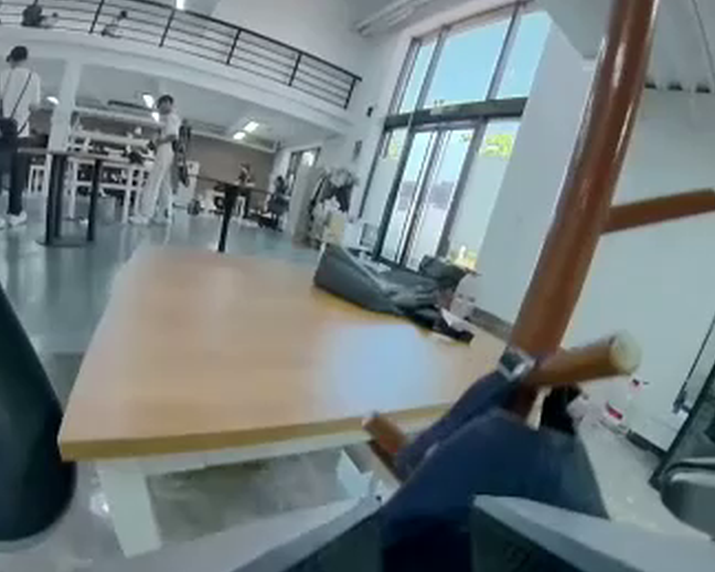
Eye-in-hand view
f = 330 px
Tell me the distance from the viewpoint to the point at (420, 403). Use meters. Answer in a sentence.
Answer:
The point at (420, 403) appears at a camera distance of 0.49 m.
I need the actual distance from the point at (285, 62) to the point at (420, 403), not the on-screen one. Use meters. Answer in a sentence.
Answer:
Going straight from the point at (285, 62) to the point at (420, 403) covers 7.03 m.
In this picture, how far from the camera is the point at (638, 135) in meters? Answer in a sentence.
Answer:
The distance between the camera and the point at (638, 135) comes out to 2.18 m.
